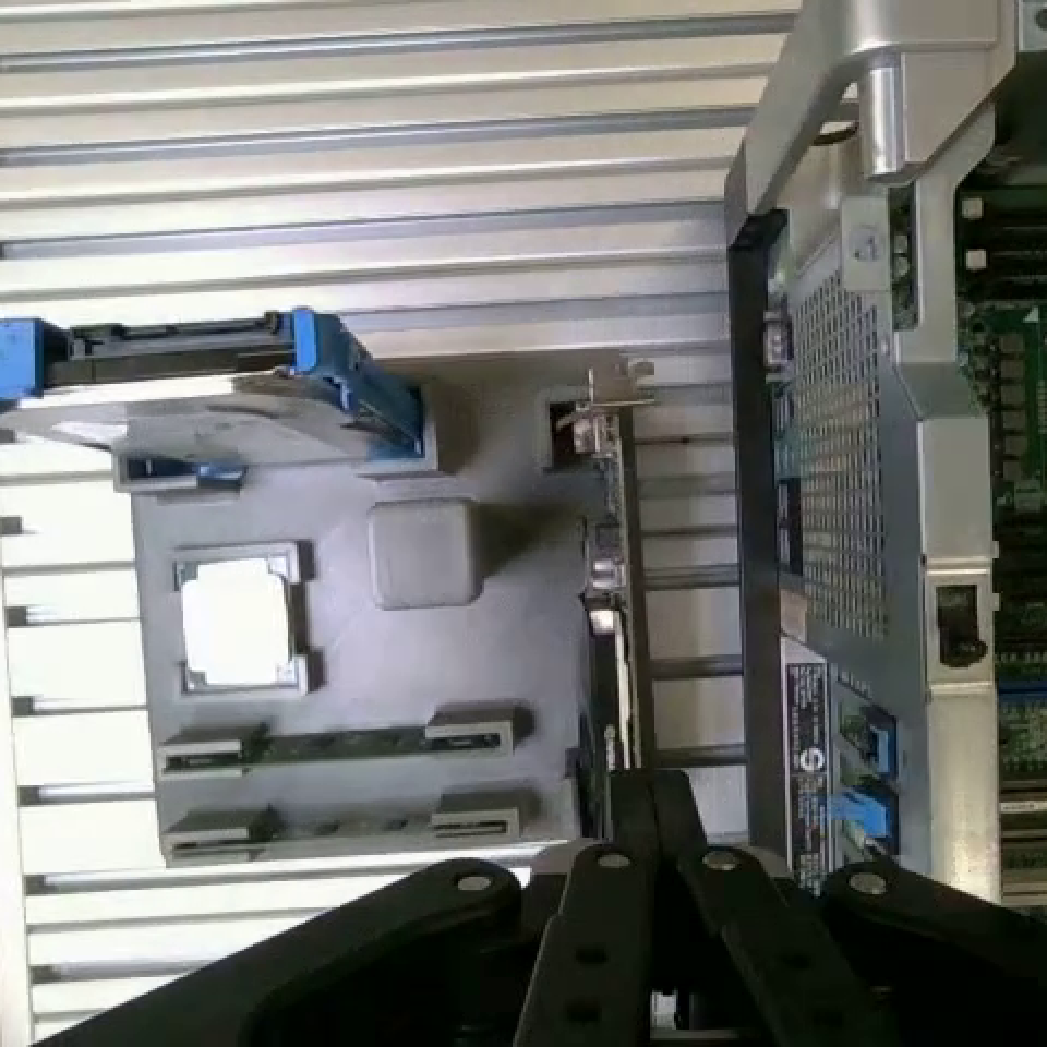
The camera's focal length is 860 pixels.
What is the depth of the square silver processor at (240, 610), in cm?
36.0
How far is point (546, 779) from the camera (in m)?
0.366
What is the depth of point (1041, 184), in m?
0.351
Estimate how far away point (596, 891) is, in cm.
9.9
